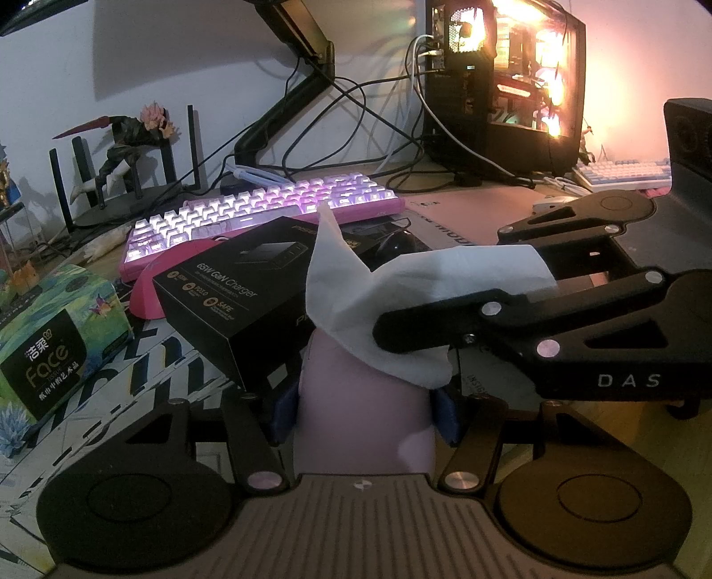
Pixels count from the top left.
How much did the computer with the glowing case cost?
I can't tell the computer's price from a photo.
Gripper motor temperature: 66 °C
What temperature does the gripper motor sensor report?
66 °C
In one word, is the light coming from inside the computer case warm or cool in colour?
Warm
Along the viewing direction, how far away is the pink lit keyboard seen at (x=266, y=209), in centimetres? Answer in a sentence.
The z-distance from the camera to the pink lit keyboard seen at (x=266, y=209) is 33.4 centimeters.
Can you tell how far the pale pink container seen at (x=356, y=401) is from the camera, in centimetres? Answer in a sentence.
Along the camera's viewing axis, the pale pink container seen at (x=356, y=401) is 11.7 centimeters out.
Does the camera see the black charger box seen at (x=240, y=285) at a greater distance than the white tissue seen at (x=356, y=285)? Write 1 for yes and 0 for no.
1
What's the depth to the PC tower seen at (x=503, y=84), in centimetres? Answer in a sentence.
The PC tower seen at (x=503, y=84) has a depth from the camera of 51.4 centimeters.
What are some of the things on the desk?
Keyboard, charger box, tissue pack, router, figurine, computer
